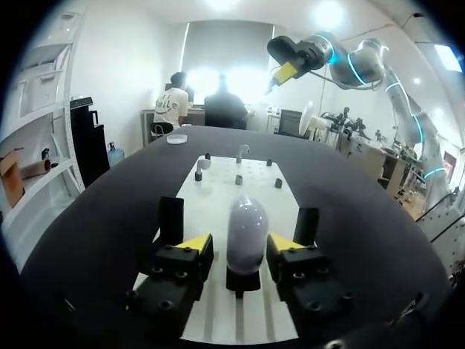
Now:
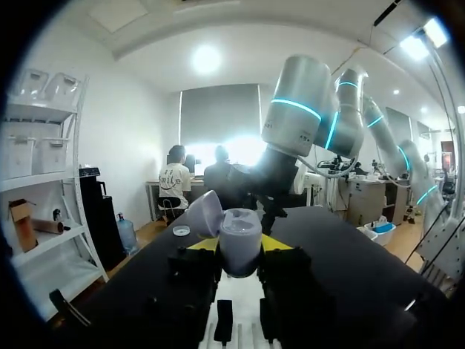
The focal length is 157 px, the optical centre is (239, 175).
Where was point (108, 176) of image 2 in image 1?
[101, 106]
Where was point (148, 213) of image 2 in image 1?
[141, 141]
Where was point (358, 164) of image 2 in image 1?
[363, 127]
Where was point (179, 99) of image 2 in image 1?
[186, 29]
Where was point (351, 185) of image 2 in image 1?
[352, 143]
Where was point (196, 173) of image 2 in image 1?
[194, 102]
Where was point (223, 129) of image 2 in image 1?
[229, 62]
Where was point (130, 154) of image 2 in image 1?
[127, 82]
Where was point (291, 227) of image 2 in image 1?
[301, 151]
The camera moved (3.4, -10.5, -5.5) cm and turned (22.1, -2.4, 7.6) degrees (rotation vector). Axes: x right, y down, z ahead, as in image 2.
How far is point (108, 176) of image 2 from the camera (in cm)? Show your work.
Match in image 1: (101, 106)
Lens distortion: too large to triangulate
Estimated depth ≈ 144.7 cm
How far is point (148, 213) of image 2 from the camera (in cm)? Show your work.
Match in image 1: (141, 141)
Lens distortion: too large to triangulate
Estimated depth ≈ 222.8 cm
